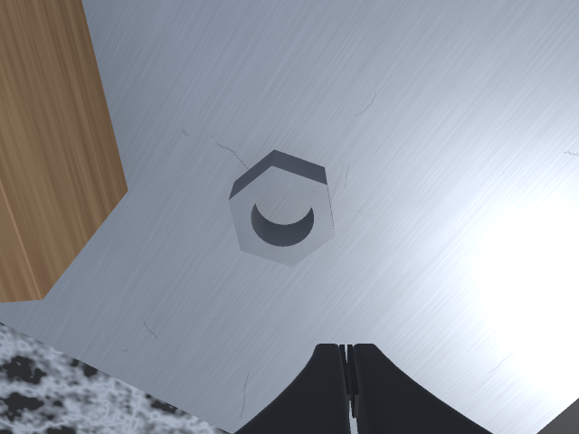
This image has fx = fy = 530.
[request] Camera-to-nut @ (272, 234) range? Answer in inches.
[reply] 8.7in
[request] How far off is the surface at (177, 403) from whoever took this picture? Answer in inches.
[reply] 10.8in
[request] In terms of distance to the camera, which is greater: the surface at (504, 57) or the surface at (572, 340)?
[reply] the surface at (572, 340)
